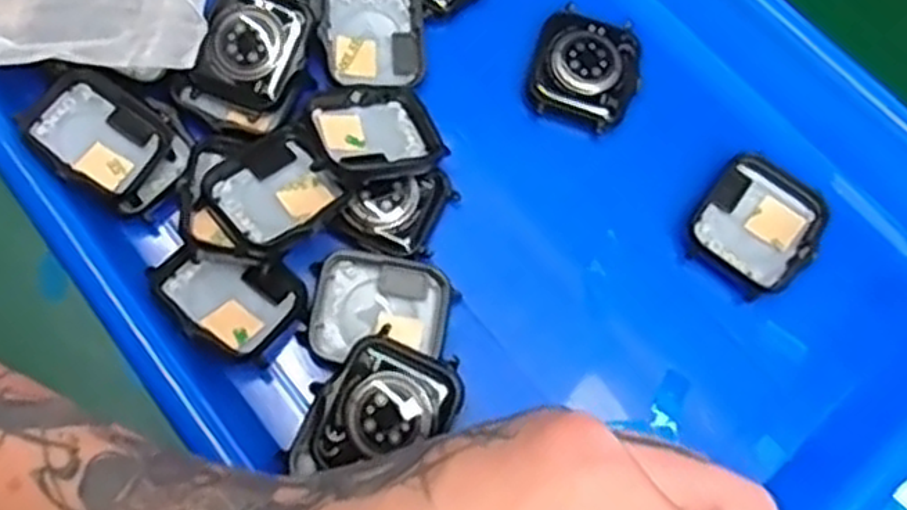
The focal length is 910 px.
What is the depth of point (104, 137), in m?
0.303
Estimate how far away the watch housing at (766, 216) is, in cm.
31.1
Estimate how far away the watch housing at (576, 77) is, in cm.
33.3
